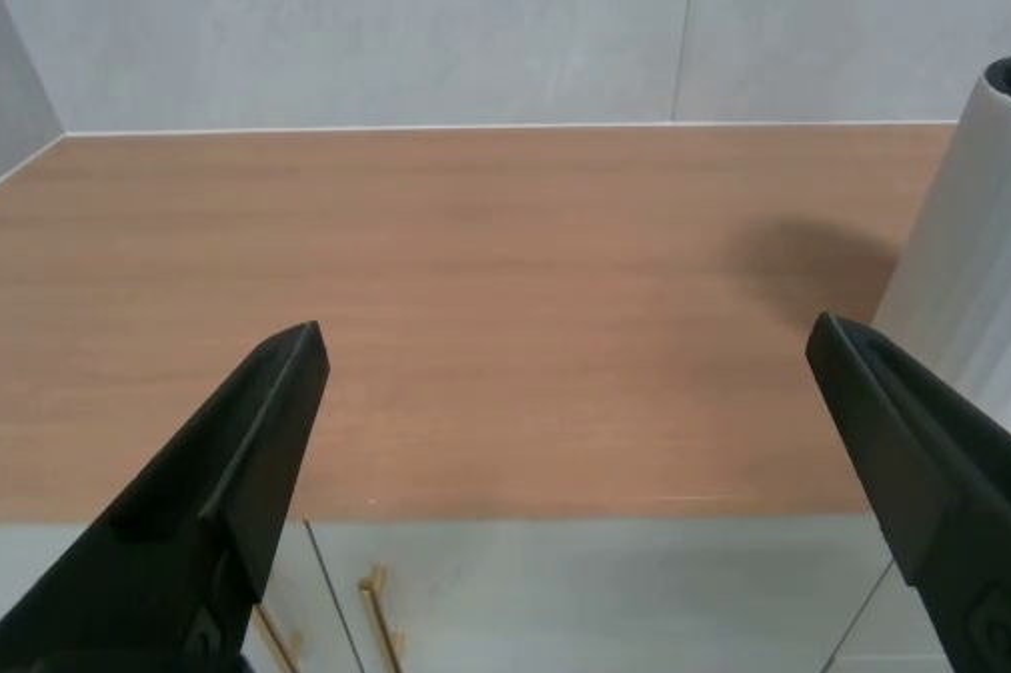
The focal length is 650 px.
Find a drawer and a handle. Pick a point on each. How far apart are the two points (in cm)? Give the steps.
Drawer: pixel (545, 609), depth ≈ 44.9 cm
Handle: pixel (375, 581), depth ≈ 41.2 cm
Gap across the image ≈ 11.5 cm
Depth gap = 44.9 − 41.2 = 3.7 cm
Straight-line distance = √(gap across the image² + depth gap²) = √(11.5² + 3.7²) = 12.1 cm
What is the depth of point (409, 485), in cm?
37.1
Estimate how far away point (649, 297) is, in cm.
51.7
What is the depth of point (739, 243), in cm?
58.6
